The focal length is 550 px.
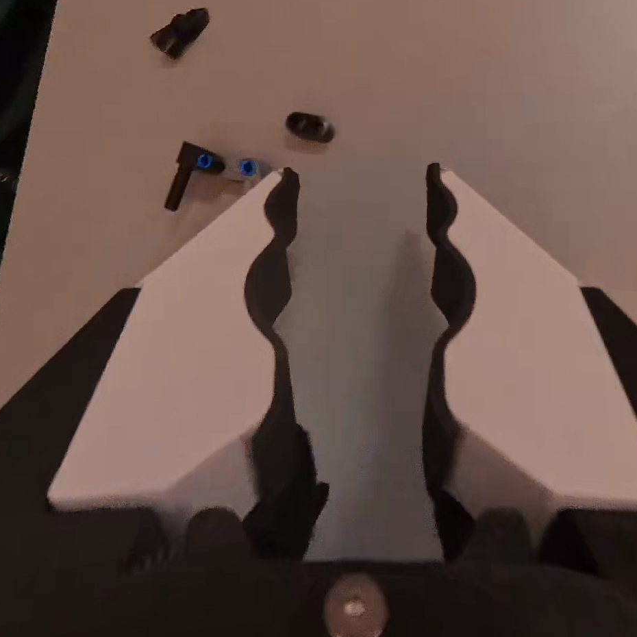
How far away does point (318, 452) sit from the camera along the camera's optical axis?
192 mm

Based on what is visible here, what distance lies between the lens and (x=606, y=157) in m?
0.155

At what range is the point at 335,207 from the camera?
184 mm

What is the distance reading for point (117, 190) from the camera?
21.1 centimetres

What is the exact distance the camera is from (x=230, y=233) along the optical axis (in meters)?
0.106

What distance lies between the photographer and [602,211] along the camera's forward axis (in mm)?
157

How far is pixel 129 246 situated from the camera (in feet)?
0.691

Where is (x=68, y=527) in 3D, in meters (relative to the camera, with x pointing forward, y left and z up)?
(0.066, 0.026, -0.021)

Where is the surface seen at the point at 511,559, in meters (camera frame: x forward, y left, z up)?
(0.060, -0.020, -0.023)

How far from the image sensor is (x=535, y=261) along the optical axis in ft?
0.312

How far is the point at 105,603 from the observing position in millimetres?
56
